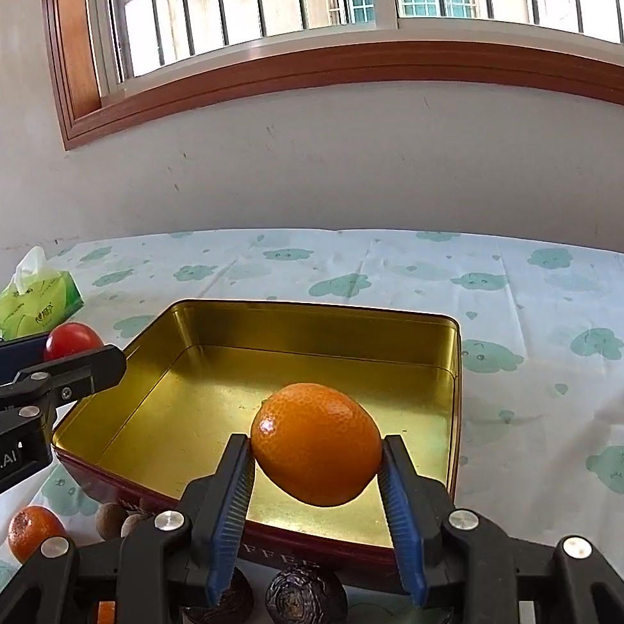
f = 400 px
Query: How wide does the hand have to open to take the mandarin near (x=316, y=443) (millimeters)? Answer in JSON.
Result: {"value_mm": 38}
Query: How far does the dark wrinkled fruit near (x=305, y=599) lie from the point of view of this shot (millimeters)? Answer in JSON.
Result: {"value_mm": 143}
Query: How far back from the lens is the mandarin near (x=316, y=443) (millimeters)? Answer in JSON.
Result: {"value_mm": 103}
